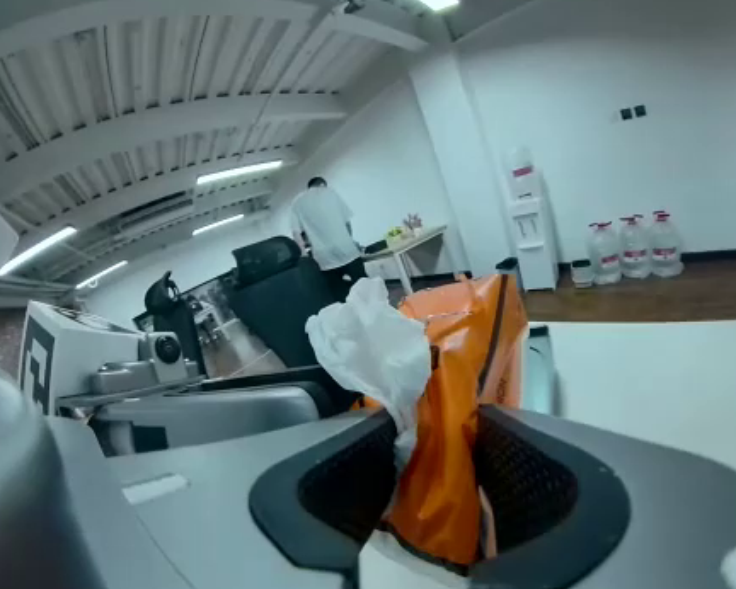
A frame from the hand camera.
what depth is pixel column 600, row 235 at
Reply in plain English.
=> The camera is 1.43 meters from pixel column 600, row 235.
what depth is pixel column 256, row 286 at
Reply in plain English.
=> The camera is 1.12 meters from pixel column 256, row 286.
what depth is pixel column 626, row 179 at
Reply in plain English.
=> The camera is 1.25 meters from pixel column 626, row 179.
what depth is pixel column 416, row 182 at
Reply in plain English.
=> The camera is 2.82 meters from pixel column 416, row 182.
